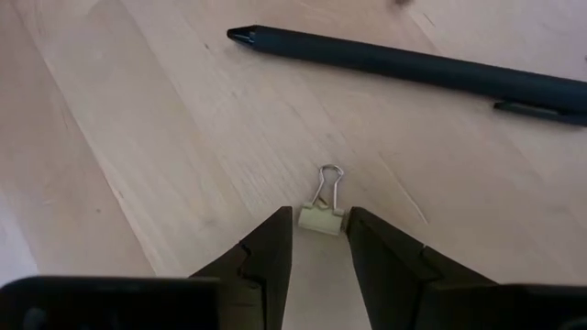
<question>closer one? pixel column 409, row 256 / pixel column 356, row 150
A: pixel column 409, row 256 B: pixel column 356, row 150</question>
<answer>A</answer>
